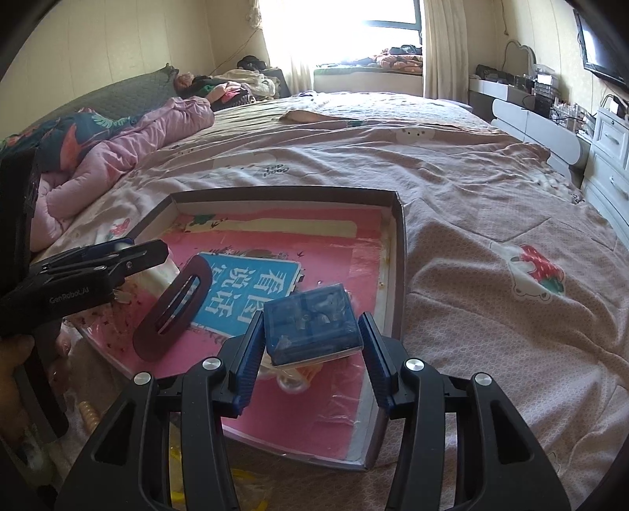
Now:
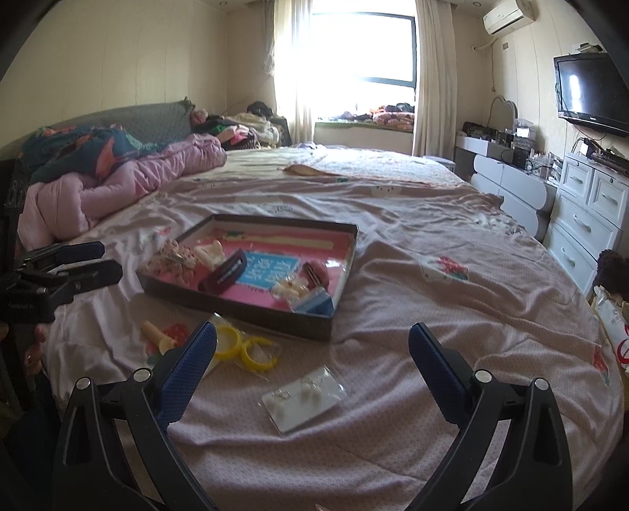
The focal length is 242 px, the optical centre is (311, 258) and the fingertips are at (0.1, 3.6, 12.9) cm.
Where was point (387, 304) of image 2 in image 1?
[466, 367]
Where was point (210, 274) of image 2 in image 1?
[150, 312]
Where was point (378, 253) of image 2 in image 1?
[439, 247]
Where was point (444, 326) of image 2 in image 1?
[555, 409]
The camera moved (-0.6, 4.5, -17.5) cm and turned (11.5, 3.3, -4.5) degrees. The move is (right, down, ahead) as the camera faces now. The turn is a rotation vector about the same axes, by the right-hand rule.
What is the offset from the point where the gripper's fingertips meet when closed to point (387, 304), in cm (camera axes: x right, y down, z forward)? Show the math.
In image 1: (466, 367)
Lens distortion: too large to triangulate
Depth ≈ 28.6 cm
Right of the camera ≈ 9.3 cm
Down from the camera ≈ 5.8 cm
From the fingertips = (right, down, depth) - fingertips = (9.3, 5.8, 28.6) - (0.1, 3.6, 12.9) = (9.2, 2.2, 15.7) cm
Between the fingers? no
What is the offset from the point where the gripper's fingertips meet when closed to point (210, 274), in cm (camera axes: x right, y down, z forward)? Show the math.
In image 1: (150, 312)
Lens distortion: too large to triangulate
Depth ≈ 29.9 cm
Right of the camera ≈ -13.3 cm
Down from the camera ≈ 2.1 cm
From the fingertips = (right, down, depth) - fingertips = (-13.3, 2.1, 29.9) - (0.1, 3.6, 12.9) = (-13.4, -1.5, 17.0) cm
Between the fingers? no
